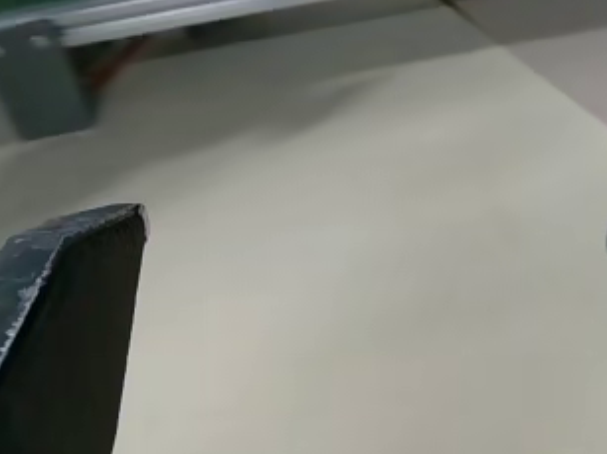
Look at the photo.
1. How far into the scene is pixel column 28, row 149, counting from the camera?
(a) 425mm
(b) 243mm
(a)
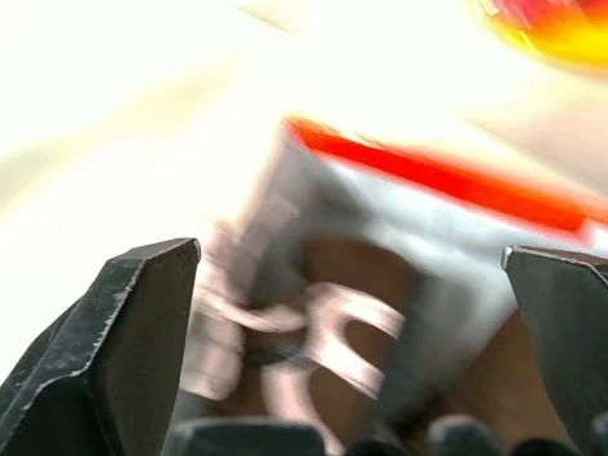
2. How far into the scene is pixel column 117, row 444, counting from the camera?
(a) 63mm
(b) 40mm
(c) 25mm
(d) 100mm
(a)
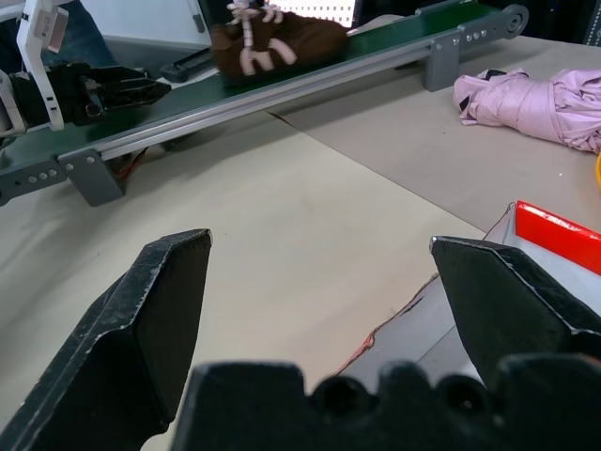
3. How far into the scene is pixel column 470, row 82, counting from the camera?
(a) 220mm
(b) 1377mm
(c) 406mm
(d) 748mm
(c)
